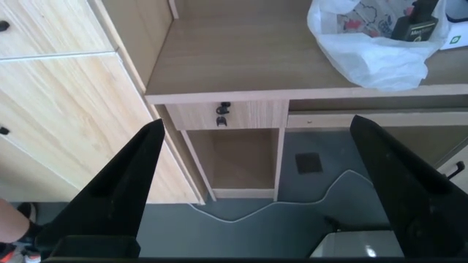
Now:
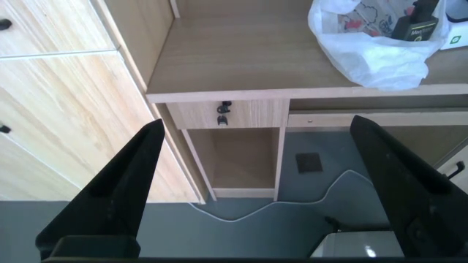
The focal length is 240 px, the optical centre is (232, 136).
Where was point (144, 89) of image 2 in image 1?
[143, 90]
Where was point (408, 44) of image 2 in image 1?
[408, 45]
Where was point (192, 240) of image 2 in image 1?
[192, 241]
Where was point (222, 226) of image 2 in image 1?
[222, 226]
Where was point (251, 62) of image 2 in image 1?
[250, 63]
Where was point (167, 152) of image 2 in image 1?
[167, 153]
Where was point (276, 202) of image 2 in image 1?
[275, 203]
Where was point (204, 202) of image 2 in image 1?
[204, 203]
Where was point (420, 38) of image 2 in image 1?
[419, 38]
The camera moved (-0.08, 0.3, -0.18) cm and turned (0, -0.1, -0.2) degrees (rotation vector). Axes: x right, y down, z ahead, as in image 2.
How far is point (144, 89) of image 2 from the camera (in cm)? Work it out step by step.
In image 1: (143, 90)
Lens distortion: small
Corrected for the turn = (143, 90) rotated by (0, 0.1, 0.2) degrees = (144, 90)
Disparity in y = 90 − 89 = 1 px, too small to triangulate
Estimated depth ≈ 53.8 cm
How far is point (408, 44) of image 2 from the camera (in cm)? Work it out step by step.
In image 1: (408, 45)
Lens distortion: small
Corrected for the turn = (408, 45) rotated by (0, 0.1, 0.2) degrees = (409, 45)
Disparity in x = 409 − 408 = 1 px, too small to triangulate
Estimated depth ≈ 43.8 cm
